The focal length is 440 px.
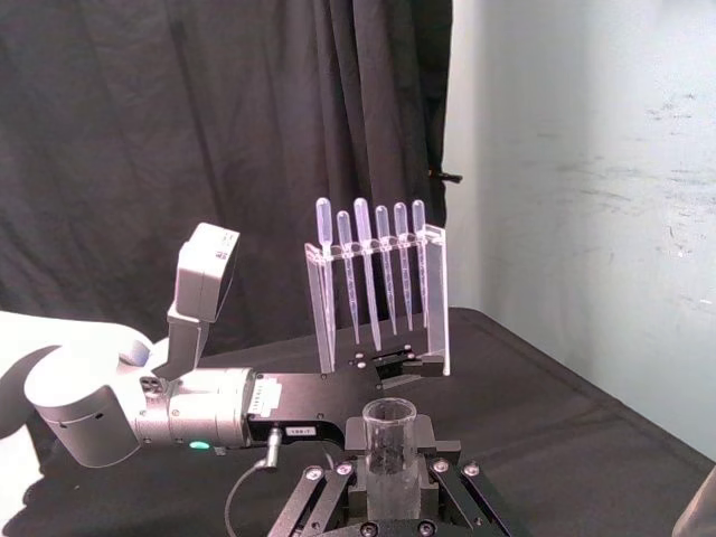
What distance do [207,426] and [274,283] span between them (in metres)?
0.878

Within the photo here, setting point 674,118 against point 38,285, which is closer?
point 674,118

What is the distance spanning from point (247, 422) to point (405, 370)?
0.419 feet

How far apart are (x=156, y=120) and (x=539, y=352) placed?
37.91 inches

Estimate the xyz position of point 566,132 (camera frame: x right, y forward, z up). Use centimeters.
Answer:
(39.3, 84.2, 27.5)

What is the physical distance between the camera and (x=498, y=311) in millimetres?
1218

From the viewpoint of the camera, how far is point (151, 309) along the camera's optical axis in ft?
3.764

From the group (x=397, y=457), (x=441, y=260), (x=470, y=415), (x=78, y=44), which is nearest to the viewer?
(x=397, y=457)

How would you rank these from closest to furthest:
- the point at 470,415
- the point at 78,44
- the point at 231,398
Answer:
the point at 231,398
the point at 470,415
the point at 78,44

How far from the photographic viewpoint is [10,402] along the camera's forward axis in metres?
0.315

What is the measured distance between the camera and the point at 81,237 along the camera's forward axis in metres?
1.073

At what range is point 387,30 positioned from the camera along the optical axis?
0.773 m

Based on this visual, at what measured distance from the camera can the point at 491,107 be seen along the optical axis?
3.493ft

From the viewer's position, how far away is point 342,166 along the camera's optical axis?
947 millimetres

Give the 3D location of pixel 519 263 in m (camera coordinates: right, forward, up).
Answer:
(0.385, 1.077, 0.030)

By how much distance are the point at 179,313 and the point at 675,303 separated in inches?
29.10

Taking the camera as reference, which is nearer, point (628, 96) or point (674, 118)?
point (674, 118)

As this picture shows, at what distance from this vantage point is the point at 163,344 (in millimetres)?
300

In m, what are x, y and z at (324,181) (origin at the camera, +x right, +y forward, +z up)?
(-0.088, 1.031, 0.219)

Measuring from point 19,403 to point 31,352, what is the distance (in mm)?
37

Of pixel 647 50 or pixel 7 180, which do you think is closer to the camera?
pixel 647 50

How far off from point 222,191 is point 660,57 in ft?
2.998

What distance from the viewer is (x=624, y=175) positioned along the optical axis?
2.406 feet
